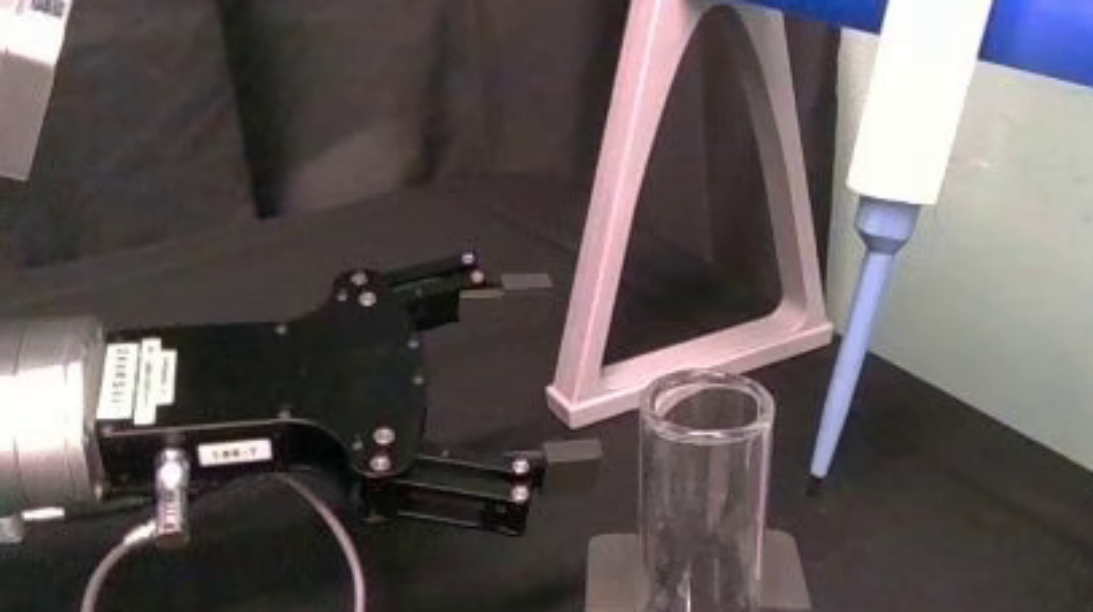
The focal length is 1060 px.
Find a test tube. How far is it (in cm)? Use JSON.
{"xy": [704, 417], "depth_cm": 14.7}
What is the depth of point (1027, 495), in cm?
46.5
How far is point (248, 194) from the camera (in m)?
0.740
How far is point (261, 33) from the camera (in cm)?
71.6
